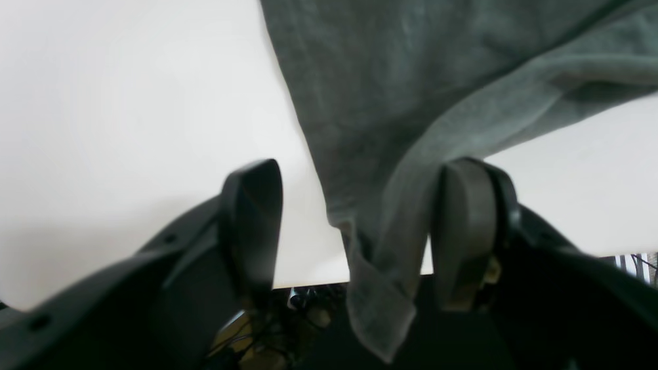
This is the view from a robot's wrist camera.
1. Q: distance between the spot at (527, 220) and the spot at (392, 100)? Report lengths in meters. Round it. Answer in JSON.
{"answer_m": 0.09}
2. How far back from the lens is the spot at (392, 100)? Report lengths in meters. Round it. Answer in JSON.
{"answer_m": 0.15}
3. please estimate depth for the spot at (349, 111)
Report lengths in meters. Round it. Answer in JSON.
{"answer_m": 0.16}
4. What's the camera's distance to the spot at (32, 21)? Report lengths in meters. Round it. Answer in JSON.
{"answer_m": 0.27}
5. Could you estimate how far the spot at (271, 145) is from the camera? Report lengths in meters. Round it. Answer in JSON.
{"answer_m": 0.20}
6. I'm trying to figure out if the spot at (527, 220) or the spot at (435, 19) is closer to the camera. Which? Answer in JSON.
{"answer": "spot at (527, 220)"}
7. Find the distance between the spot at (538, 33) and the camera. Report lengths in meters. Round it. Answer in JSON.
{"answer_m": 0.14}
